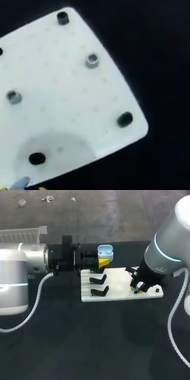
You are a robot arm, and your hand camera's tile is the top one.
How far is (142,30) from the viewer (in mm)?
196

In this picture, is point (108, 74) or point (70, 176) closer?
point (70, 176)

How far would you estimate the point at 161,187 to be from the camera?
14.3cm

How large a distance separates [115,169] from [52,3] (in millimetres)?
195

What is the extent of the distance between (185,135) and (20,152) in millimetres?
155

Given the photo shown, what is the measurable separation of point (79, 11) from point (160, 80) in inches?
4.57

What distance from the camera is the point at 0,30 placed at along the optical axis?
0.19 m

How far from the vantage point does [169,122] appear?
0.16m

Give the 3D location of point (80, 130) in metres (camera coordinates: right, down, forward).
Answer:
(-0.012, 0.029, 0.149)

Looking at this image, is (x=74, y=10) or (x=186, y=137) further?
(x=74, y=10)

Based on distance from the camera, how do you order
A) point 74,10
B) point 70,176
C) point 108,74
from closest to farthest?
point 70,176, point 108,74, point 74,10

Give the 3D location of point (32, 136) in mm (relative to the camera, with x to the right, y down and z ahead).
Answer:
(-52, 35, 145)

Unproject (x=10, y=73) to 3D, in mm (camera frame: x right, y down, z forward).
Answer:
(-81, -22, 163)

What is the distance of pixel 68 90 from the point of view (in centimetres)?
16.0

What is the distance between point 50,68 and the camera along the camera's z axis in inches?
6.54

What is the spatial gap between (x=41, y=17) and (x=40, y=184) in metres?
0.18

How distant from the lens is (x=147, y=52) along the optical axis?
186 mm

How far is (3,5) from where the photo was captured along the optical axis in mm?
206

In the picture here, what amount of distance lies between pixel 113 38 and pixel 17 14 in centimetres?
11.8

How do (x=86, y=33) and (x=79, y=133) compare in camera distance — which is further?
(x=86, y=33)

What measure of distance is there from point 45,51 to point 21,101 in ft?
0.18

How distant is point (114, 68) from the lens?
169 millimetres

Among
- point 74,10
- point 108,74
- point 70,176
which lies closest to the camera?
point 70,176
